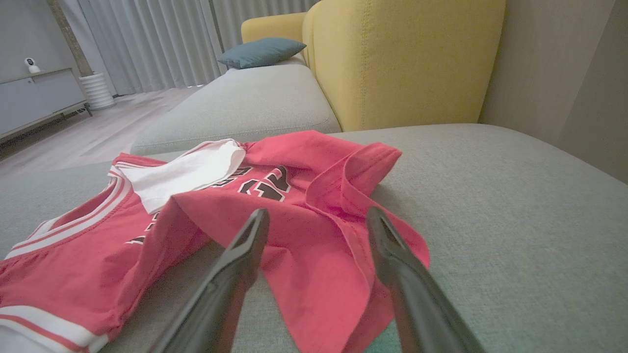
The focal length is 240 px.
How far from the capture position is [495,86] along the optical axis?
51.1 centimetres

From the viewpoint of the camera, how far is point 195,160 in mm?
309

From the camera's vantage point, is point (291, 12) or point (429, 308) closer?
point (429, 308)

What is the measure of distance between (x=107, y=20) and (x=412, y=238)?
4.409 m

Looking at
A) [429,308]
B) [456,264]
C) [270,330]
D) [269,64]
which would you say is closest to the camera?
[429,308]

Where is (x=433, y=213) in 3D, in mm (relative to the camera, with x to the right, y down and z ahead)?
(110, 16, 222)

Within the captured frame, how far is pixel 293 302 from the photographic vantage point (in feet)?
0.523

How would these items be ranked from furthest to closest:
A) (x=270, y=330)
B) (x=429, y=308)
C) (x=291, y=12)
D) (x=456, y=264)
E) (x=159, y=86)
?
(x=159, y=86) > (x=291, y=12) > (x=456, y=264) > (x=270, y=330) > (x=429, y=308)

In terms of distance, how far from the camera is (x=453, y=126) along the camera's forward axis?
0.429 meters

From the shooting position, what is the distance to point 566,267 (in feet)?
0.551

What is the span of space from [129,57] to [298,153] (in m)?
4.188

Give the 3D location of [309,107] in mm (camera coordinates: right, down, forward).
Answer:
(-14, -245, 664)

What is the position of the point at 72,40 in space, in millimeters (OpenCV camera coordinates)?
(-2568, -1664, 2409)

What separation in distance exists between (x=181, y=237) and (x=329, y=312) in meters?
0.118

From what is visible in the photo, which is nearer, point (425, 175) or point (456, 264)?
point (456, 264)

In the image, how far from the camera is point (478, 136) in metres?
0.371

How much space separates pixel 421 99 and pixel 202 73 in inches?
142.65

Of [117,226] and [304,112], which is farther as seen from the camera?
[304,112]

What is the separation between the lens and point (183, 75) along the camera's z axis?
3.295 m

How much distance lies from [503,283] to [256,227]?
17.5cm

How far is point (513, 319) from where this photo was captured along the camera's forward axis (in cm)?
14.4

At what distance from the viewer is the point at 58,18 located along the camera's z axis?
7.412 feet

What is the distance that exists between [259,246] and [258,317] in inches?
3.56
